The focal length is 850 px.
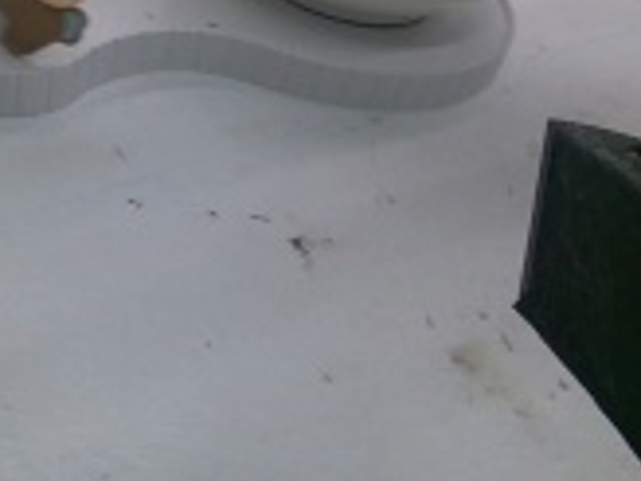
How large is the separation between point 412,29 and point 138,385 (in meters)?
0.192

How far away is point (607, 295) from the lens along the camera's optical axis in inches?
3.87

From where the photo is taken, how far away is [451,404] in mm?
217

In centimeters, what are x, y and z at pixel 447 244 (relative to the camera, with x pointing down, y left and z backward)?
(0.1, -3.6, -26.2)

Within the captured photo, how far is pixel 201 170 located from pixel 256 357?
0.225ft

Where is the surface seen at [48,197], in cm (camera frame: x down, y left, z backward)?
(-1.1, 7.4, -22.2)

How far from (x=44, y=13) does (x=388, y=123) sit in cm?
12.5

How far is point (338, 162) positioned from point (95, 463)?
0.135 meters

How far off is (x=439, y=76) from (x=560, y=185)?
0.689ft

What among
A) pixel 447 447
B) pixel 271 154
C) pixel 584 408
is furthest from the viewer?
pixel 271 154

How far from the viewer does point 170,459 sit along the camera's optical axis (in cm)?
18.0

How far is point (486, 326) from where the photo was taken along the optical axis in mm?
241

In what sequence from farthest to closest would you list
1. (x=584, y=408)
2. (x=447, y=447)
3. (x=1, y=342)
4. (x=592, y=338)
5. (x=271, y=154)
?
(x=271, y=154) → (x=584, y=408) → (x=447, y=447) → (x=1, y=342) → (x=592, y=338)

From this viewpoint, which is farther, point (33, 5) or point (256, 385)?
point (33, 5)

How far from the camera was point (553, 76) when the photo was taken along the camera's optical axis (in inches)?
14.36

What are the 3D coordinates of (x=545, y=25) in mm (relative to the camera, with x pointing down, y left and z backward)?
(-98, -100, -401)

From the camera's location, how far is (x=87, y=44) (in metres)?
0.256

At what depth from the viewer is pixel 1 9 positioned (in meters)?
0.233

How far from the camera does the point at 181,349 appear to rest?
20.1cm

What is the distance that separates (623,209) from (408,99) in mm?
216

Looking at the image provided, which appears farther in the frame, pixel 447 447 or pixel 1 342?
pixel 447 447

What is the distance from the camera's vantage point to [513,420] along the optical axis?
0.219 m
